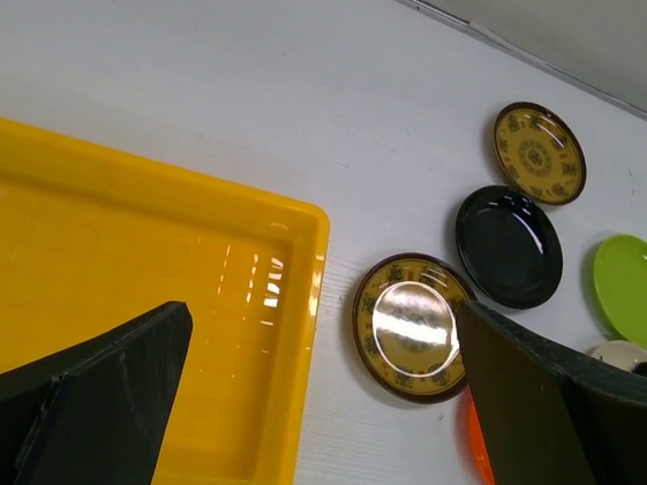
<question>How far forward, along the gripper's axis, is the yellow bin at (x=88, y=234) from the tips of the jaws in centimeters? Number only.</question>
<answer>17.5</answer>
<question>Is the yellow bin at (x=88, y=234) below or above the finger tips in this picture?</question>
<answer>Above.</answer>
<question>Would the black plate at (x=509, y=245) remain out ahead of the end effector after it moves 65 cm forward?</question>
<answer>Nope.</answer>
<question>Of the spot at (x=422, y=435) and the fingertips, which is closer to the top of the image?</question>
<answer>The fingertips.</answer>
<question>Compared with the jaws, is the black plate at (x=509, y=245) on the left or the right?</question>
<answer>right</answer>
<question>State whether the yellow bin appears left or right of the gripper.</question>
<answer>left</answer>
